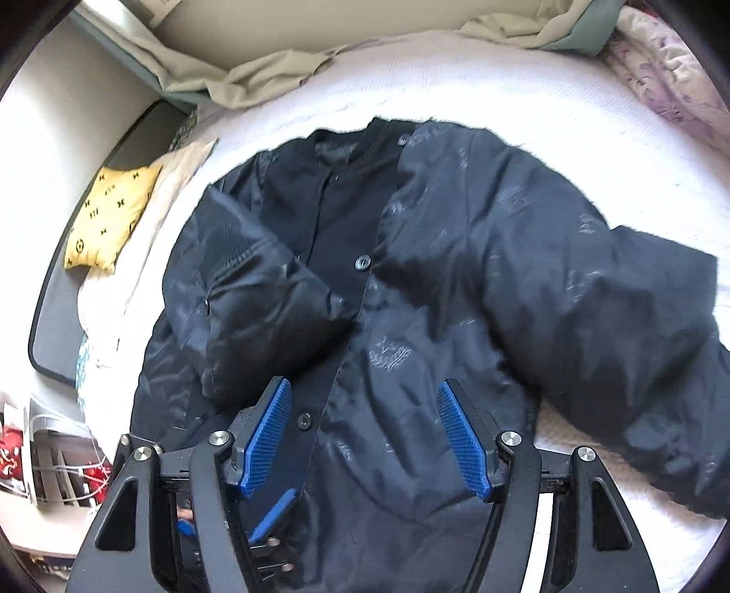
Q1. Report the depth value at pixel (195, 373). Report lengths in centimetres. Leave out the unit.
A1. 28.3

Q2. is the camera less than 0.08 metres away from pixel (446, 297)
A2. Nope.

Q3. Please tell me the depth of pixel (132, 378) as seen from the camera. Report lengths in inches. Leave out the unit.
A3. 15.1

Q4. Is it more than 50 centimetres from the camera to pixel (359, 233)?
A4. Nope.

